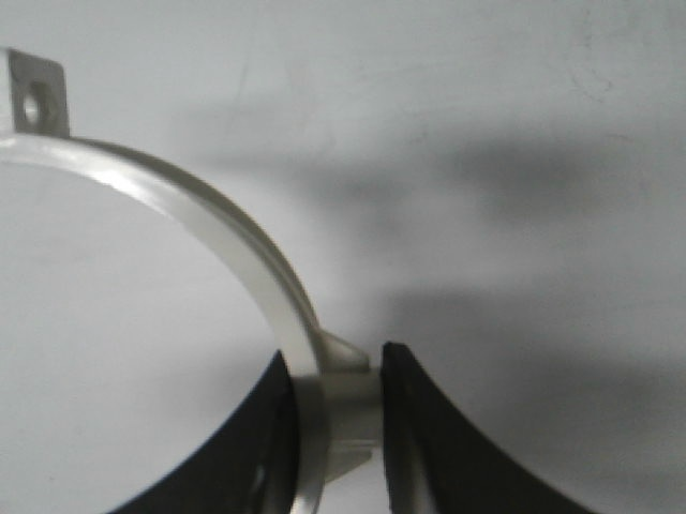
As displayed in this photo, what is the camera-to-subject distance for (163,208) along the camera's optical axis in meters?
0.094

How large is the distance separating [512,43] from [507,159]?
3.7 centimetres

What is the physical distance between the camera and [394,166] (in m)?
0.174

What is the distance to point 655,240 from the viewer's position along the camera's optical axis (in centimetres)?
17.1

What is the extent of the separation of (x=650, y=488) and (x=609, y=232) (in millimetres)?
85

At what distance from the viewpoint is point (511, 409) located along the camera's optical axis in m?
0.176

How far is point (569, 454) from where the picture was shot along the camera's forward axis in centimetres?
17.5

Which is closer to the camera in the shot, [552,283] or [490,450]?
[490,450]

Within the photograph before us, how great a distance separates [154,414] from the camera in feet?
0.596

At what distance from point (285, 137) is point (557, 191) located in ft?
0.297

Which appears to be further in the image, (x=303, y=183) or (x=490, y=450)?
(x=303, y=183)

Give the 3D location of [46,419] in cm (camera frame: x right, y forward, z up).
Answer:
(-10.1, 18.3, -6.0)

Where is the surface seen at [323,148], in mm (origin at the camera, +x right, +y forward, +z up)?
(-5, 175, 32)

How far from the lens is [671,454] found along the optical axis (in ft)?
0.568

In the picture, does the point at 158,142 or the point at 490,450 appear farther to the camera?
the point at 158,142

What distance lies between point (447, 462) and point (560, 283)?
0.387 ft

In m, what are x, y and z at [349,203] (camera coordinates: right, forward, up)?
(0.003, 0.175, 0.014)

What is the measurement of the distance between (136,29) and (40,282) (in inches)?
3.59

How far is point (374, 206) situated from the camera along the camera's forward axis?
17.5 cm

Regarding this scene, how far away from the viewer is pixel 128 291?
18.0 cm

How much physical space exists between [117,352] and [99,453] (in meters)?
0.036
